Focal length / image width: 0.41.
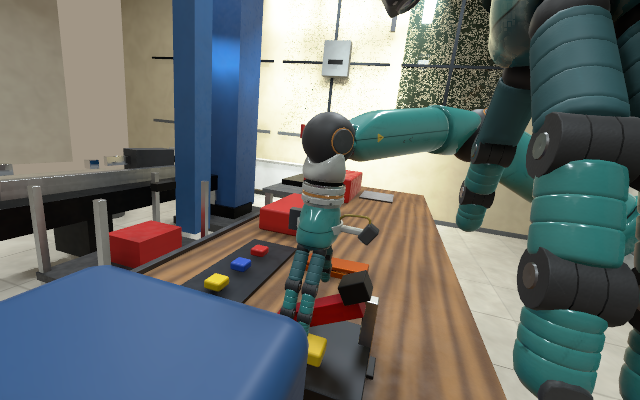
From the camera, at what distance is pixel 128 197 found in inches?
96.95

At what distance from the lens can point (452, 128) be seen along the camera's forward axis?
16.90 inches

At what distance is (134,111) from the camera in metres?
6.18

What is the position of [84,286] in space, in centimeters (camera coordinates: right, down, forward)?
(-21.5, 7.9, 25.1)

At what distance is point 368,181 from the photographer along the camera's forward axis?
4.97 meters

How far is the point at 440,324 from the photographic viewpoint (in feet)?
1.98

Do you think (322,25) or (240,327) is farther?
(322,25)

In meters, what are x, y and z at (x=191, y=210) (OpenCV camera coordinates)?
(-1.266, 0.103, 2.702)

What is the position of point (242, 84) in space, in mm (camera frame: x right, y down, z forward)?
(-955, -1424, 3380)

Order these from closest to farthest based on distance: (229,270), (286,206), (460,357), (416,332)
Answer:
(460,357)
(416,332)
(229,270)
(286,206)

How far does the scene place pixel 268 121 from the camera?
5.31 meters

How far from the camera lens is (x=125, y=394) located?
0.516 feet

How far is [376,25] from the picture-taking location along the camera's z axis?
14.647ft

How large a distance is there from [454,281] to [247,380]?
786mm

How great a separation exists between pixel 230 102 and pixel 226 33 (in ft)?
2.54

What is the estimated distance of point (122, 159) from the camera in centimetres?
281.8

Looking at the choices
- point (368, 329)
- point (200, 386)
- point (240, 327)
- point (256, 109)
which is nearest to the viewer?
point (200, 386)

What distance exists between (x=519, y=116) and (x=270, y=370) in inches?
8.58

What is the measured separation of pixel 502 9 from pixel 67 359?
0.30m

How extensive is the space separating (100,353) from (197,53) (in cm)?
278.0

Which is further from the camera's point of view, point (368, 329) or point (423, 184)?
point (423, 184)

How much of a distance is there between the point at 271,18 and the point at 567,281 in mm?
5940
